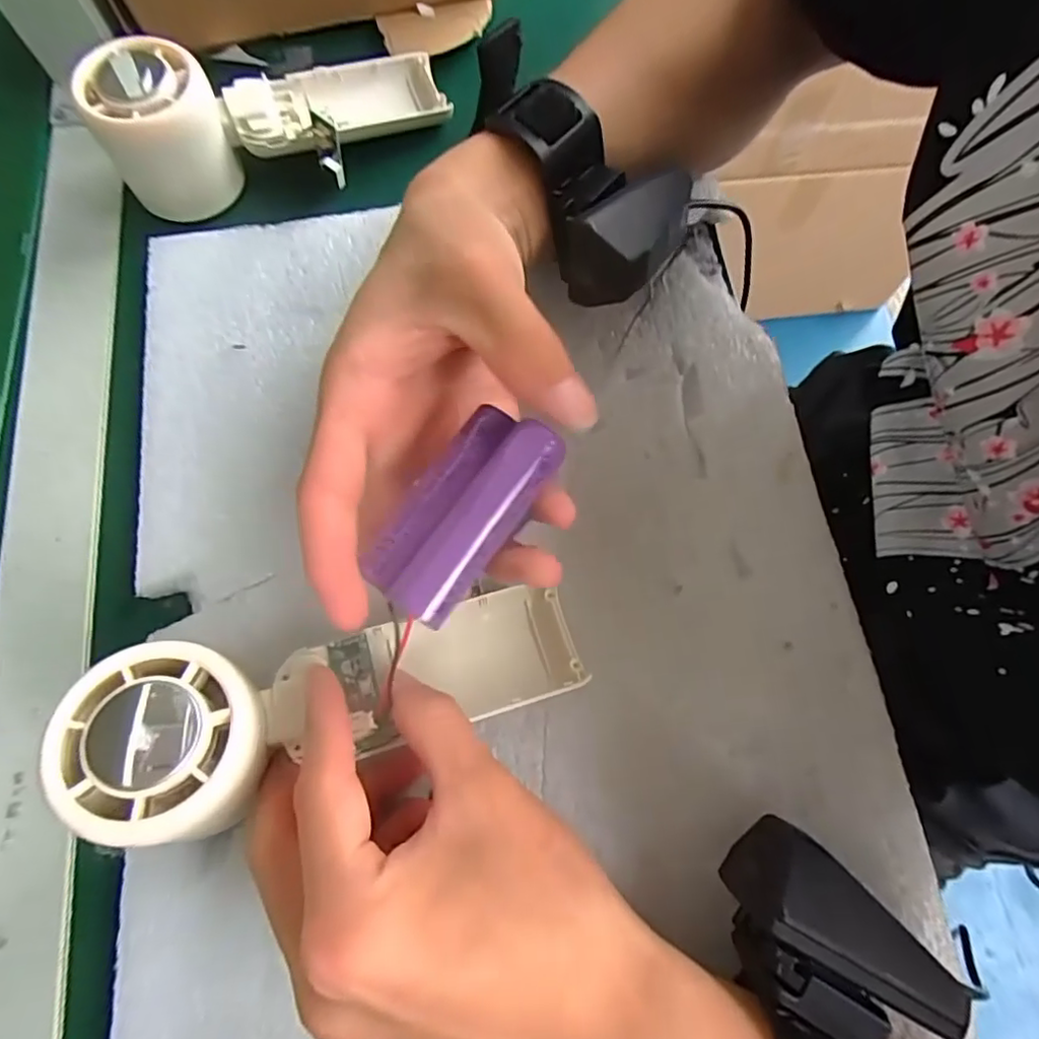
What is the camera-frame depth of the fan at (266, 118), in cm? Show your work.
Edge pixels: (69, 91), (451, 115)
Real size parallel to the image plane: about 18.1 cm
Apparent size = sqrt((451 - 69)^2 + (115 - 91)^2) = 383 px
Focal length: about 610 px
Distance = focal length * real size / apparent size = 610 * 18.1 / 383 = 28.8 cm
